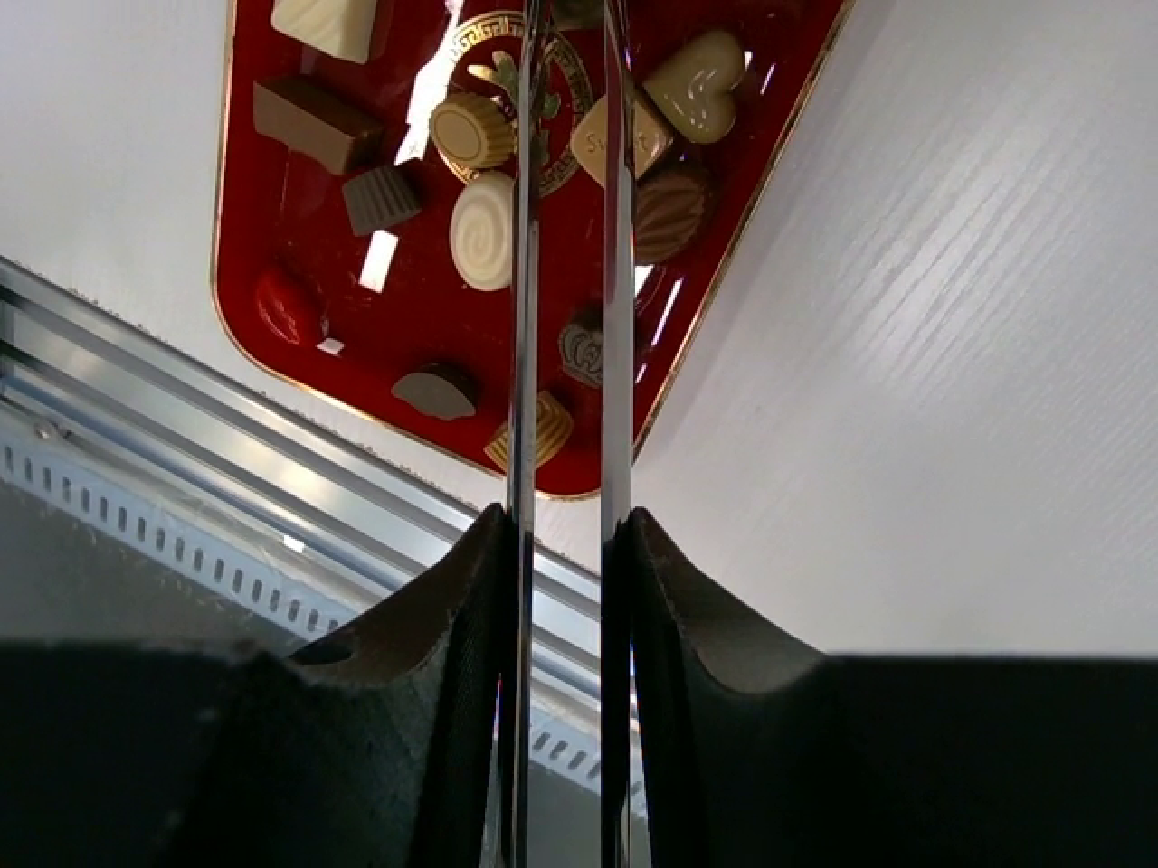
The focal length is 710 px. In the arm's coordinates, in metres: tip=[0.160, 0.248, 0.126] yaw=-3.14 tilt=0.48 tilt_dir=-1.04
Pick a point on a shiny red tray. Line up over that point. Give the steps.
Shiny red tray: at (279, 207)
Where the gripper would land: (651, 353)
Gap right in the image: about -0.138 m
Gap up in the image: about 0.041 m
Image right, in the arm's axes = (cos(yaw), sin(yaw)) = (cos(-3.14), sin(-3.14)) = (-1.000, -0.002)
Image up, in the arm's axes = (-sin(yaw), cos(yaw)) = (0.002, -1.000)
Move = gap right * image right + gap up * image up = -0.138 * (-1.000, -0.002) + 0.041 * (0.002, -1.000) = (0.138, -0.041) m
Target = tip + move = (0.160, 0.248) + (0.138, -0.041) = (0.298, 0.207) m
Distance to move = sqrt(0.138^2 + (-0.041)^2) = 0.144 m
Lined up to begin with (within 0.02 m)? 0.144 >= 0.02, so no
